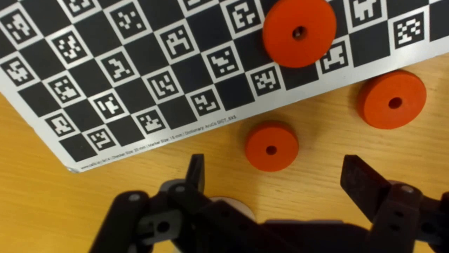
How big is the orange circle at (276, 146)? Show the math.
True size ≈ 3.6 cm
Edges: (244, 146), (299, 146)
Apparent size = 299 − 244 = 55 px
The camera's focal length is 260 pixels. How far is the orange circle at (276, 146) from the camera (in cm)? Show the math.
Distance = focal length × true size / apparent size = 260 × 3.6 / 55 = 17.0 cm
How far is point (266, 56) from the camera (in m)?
0.150
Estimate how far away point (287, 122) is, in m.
0.176
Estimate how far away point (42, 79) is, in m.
0.162
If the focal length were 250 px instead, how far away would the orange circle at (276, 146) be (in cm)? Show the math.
Distance = focal length × true size / apparent size = 250 × 3.6 / 55 = 16.4 cm
